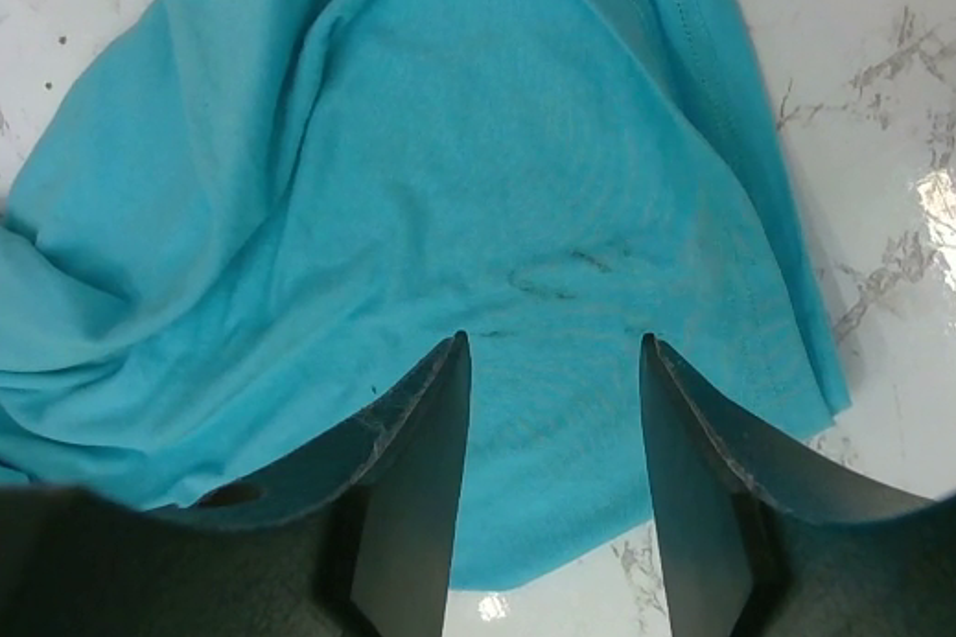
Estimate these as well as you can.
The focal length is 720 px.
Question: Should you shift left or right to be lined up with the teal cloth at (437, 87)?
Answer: Left

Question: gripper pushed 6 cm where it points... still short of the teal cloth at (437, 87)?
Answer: Yes

